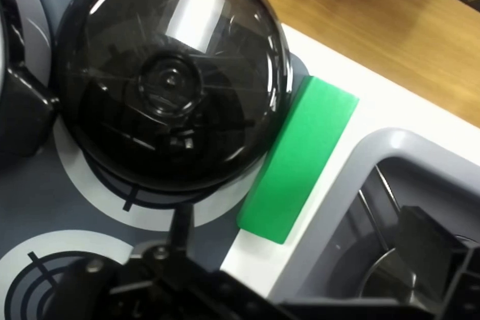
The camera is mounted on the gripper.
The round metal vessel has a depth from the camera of 30.5 cm.
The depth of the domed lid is 19.1 cm.
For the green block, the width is 3.0 cm.
